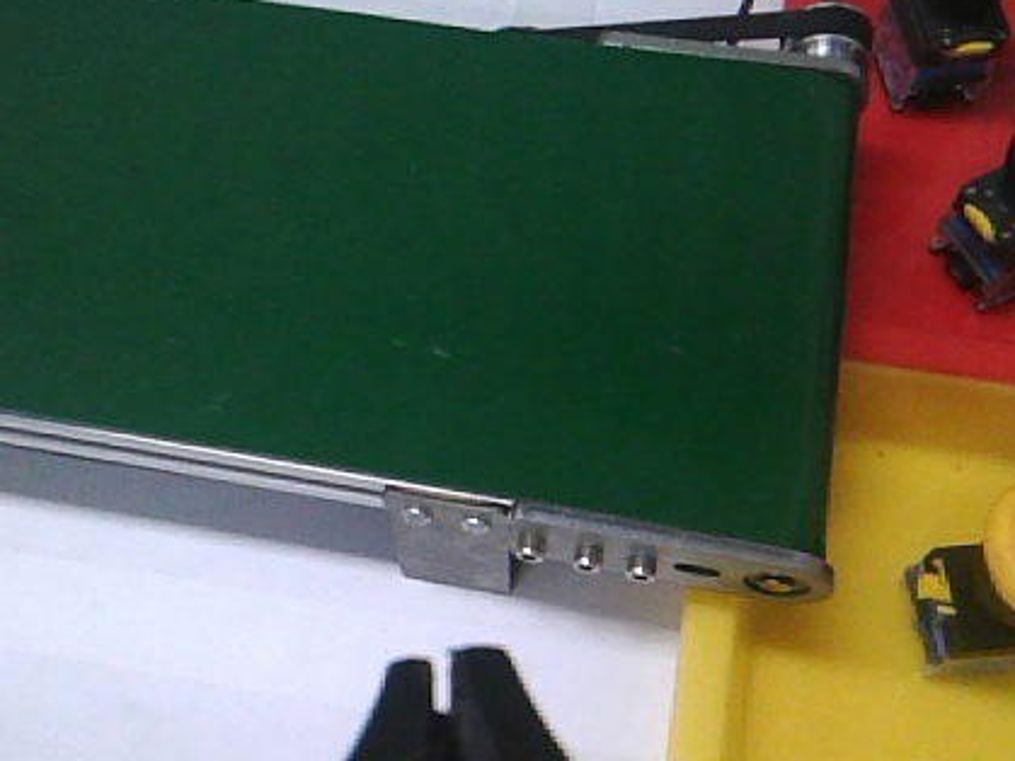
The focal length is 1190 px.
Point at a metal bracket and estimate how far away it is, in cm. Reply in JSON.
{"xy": [449, 536], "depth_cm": 32.4}
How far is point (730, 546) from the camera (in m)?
0.294
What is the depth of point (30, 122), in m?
0.355
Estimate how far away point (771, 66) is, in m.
0.351
